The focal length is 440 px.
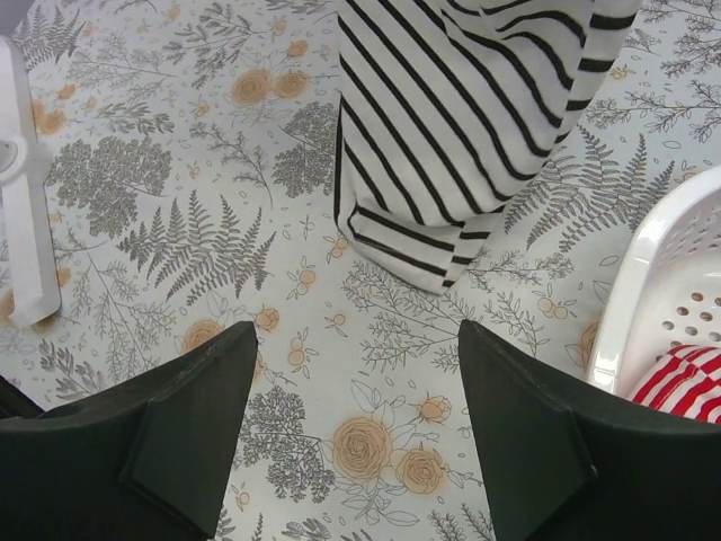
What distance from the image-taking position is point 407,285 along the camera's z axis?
1.038ft

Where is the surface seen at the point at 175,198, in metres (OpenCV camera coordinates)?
(-0.168, -0.069, 0.398)

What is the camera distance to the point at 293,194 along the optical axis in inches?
14.33

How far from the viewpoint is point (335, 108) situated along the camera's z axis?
377mm

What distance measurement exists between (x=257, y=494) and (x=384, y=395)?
0.113 meters

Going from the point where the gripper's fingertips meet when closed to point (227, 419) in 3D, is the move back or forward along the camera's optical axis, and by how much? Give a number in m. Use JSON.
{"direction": "back", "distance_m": 0.032}

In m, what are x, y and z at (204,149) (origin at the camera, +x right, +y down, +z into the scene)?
(-0.144, -0.116, 0.404)

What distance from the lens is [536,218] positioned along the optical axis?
1.000 feet

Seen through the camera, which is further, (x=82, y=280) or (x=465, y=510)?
(x=82, y=280)

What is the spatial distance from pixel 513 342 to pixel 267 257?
195 mm

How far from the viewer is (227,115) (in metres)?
0.408

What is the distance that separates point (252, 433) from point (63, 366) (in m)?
0.193

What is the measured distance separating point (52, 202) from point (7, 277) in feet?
0.278

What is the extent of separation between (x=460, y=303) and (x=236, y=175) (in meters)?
0.223

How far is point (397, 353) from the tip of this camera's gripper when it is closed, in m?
0.162

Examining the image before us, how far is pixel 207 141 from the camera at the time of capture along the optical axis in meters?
0.406

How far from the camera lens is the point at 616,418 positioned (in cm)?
7.0

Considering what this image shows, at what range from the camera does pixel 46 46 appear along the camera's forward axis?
20.37 inches

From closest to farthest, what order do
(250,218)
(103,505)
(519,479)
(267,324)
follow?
(103,505)
(519,479)
(267,324)
(250,218)

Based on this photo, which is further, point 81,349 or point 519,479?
point 81,349

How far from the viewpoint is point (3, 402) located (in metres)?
0.386

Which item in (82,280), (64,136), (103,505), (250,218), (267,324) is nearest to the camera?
(103,505)

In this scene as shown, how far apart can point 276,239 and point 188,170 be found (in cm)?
12.0

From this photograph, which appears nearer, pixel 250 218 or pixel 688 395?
pixel 688 395

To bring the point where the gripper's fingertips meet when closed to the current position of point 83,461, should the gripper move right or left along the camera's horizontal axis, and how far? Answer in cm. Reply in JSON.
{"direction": "left", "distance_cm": 3.5}

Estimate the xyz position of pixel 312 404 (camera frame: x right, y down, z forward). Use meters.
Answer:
(-0.034, 0.090, 0.311)

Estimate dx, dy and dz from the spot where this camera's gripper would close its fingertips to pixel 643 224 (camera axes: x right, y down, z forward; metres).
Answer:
(0.132, -0.042, 0.053)
